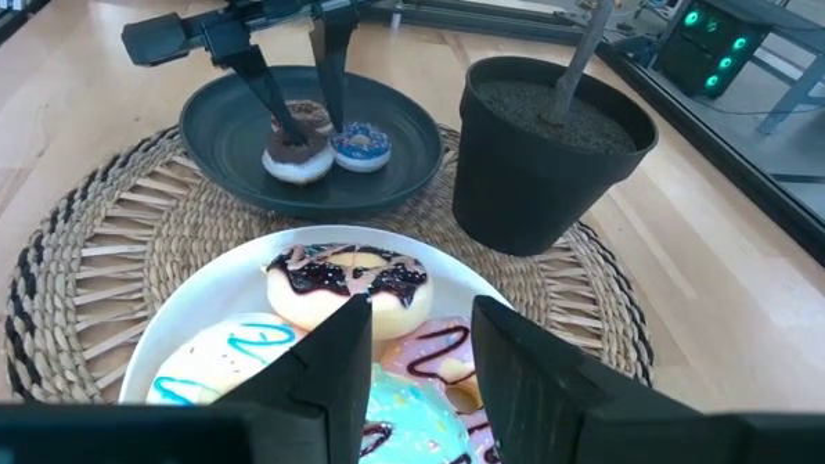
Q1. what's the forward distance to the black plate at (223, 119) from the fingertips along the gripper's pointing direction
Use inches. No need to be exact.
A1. 10 inches

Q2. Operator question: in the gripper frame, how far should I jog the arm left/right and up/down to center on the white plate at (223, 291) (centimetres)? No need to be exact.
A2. 9 centimetres left, then 5 centimetres down

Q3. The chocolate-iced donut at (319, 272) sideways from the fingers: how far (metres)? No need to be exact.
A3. 0.04 metres left

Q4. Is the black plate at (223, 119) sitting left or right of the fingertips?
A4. Left

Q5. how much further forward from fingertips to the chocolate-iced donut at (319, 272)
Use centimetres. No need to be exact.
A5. 8 centimetres

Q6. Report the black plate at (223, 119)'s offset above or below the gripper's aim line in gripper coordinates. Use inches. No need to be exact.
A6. 1 inch up

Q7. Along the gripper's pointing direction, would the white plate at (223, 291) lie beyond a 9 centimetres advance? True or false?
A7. True

